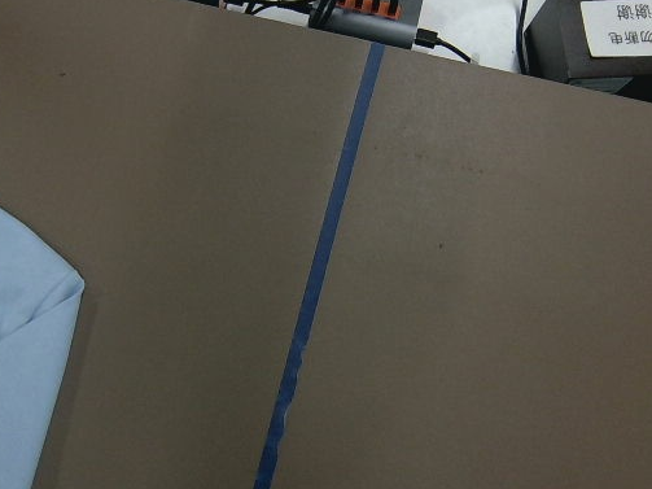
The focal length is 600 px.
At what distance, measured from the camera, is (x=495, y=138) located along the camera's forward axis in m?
0.422

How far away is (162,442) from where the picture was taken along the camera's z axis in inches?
14.84

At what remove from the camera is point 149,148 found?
0.412 metres

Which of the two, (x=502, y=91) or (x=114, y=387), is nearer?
(x=114, y=387)

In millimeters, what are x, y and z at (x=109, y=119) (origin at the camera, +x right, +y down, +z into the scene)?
(-154, -88, 415)

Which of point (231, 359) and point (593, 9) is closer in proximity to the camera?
point (231, 359)

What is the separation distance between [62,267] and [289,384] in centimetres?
16.9

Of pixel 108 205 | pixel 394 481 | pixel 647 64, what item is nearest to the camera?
pixel 394 481

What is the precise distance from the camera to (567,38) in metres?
0.478

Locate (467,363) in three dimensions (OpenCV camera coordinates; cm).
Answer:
(9.0, 7.6, 39.3)

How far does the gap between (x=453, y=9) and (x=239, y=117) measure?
258mm

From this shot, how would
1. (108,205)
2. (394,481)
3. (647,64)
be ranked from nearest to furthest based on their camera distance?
(394,481)
(108,205)
(647,64)

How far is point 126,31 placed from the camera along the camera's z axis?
0.427 meters

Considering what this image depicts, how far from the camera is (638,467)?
38.6 centimetres

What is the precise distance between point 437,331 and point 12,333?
27.7 centimetres

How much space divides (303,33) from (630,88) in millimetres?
269

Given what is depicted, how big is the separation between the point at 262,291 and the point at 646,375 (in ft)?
0.823

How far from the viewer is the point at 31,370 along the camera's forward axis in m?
0.381

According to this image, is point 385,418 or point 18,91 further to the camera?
point 18,91

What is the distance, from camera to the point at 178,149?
41.3 cm

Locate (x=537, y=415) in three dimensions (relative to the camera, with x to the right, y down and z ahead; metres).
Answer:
(0.132, 0.107, 0.389)

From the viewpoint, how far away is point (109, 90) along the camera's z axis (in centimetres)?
41.9

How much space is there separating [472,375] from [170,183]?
0.778ft
